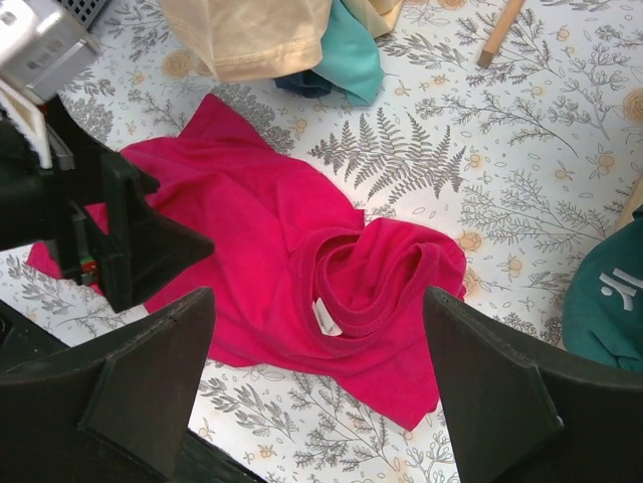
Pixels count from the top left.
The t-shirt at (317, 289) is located 0.16 meters from the end effector's fingertips.
